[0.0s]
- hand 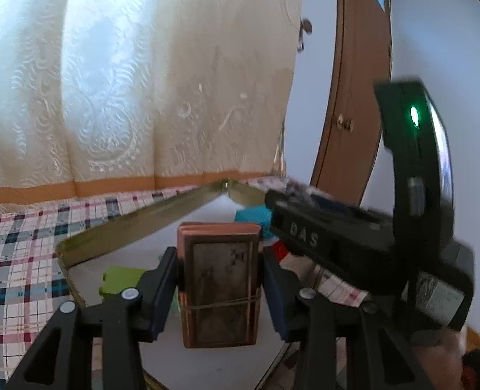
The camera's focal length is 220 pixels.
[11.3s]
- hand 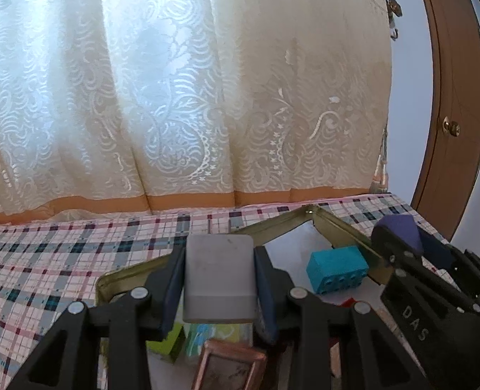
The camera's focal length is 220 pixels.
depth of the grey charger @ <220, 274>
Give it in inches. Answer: 3.8
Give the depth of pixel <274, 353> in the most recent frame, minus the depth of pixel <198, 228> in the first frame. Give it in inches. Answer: 1.3
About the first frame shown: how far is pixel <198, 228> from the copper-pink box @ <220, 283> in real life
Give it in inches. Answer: 1.2
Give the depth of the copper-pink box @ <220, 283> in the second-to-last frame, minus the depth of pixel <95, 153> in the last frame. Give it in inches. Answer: -6.4
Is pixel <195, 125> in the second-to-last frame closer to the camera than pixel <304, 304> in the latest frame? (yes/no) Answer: no
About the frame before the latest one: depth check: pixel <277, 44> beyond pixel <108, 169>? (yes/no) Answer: yes
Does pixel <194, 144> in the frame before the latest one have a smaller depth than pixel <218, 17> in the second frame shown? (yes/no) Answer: no
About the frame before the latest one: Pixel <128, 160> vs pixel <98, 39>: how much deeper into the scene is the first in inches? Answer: 6.0
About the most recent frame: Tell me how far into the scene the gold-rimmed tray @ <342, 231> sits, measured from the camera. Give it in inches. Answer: 9.9
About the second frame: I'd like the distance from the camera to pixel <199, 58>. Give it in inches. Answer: 8.9
